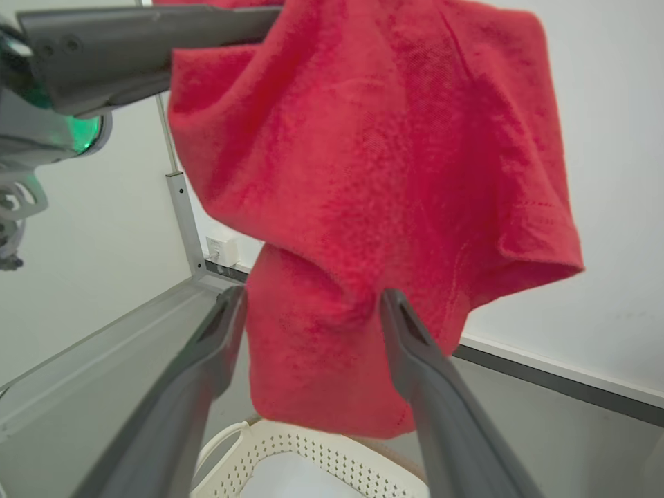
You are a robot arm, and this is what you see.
What is the depth value of the point at column 411, row 383? No need to be exact. Say it as you would aloud.
three inches
What is the depth value of the point at column 50, row 243? No need to be exact. Say it as you would aloud.
twenty-five inches
What is the depth value of the point at column 577, row 54? No need to be exact. Say it as you would aloud.
nineteen inches
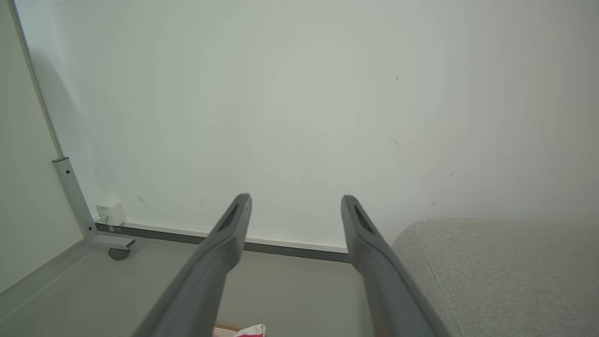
What is the depth value of the point at column 244, row 154? No need to be exact. Say it as you would aloud.
twenty-eight inches
What is the depth value of the point at column 299, row 141? No need to be exact. Say it as you would aloud.
twenty-six inches
What is the depth value of the point at column 266, row 255? No need to be exact. Say it as you would aloud.
thirty-three inches
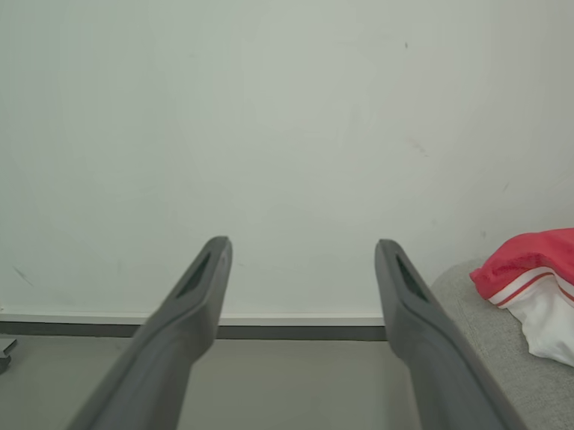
What is the depth value of the point at column 60, row 215? No need to be exact. Say it as you would aloud.
thirty-one inches
What is the depth value of the point at column 345, row 277? No need to be exact. Say it as you would aloud.
thirty inches
What is the depth value of the point at column 4, row 100? No need to be exact. Say it as you would aloud.
twenty-eight inches
